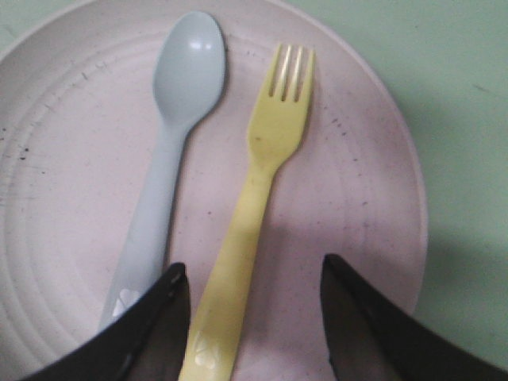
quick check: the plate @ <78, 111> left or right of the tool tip My answer: left.
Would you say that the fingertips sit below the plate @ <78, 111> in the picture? Yes.
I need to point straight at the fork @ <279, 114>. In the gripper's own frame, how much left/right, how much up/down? It's 0.9cm right and 3.7cm up in the gripper's frame.
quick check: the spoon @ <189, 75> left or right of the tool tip My answer: left.
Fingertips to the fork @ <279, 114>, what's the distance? Approximately 8.8cm.
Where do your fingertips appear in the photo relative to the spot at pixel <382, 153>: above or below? In the photo, the fingertips are below the spot at pixel <382, 153>.
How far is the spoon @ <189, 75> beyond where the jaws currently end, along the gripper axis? 8.5cm or so.
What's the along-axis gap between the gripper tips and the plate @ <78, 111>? 8.0cm more.
